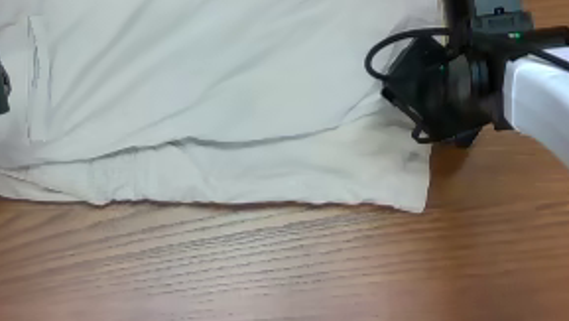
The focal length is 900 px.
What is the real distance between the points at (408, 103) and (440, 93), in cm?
4.5
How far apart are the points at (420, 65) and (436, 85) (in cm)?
4.5
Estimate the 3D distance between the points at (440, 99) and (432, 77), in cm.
2.4
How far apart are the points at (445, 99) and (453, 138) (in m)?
0.067
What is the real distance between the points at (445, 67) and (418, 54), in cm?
5.4
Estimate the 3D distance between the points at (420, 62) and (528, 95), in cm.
22.1
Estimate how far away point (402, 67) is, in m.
0.839
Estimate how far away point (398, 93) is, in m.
0.835
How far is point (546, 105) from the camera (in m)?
0.605
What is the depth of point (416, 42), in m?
0.845
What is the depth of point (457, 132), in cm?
84.1
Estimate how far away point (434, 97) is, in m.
0.808
